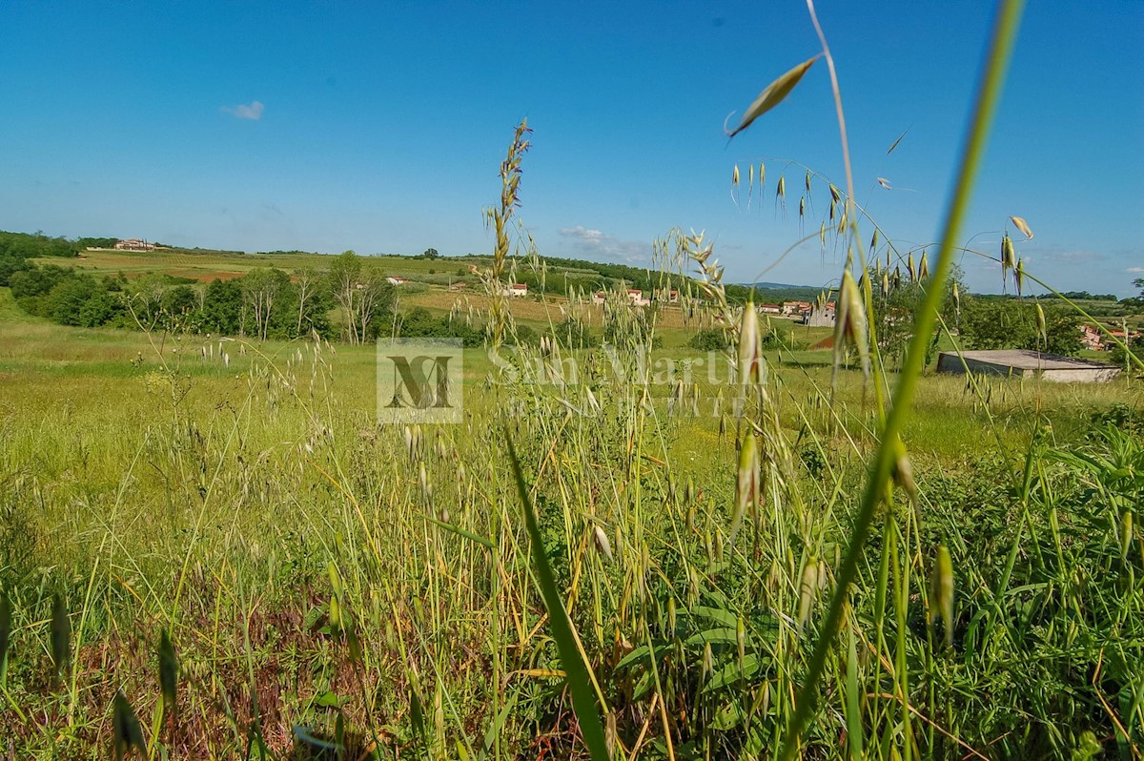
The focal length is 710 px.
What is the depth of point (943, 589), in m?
0.182
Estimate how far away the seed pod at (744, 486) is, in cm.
19.7
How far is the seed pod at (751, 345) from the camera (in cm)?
18.5
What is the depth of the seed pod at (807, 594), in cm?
23.4
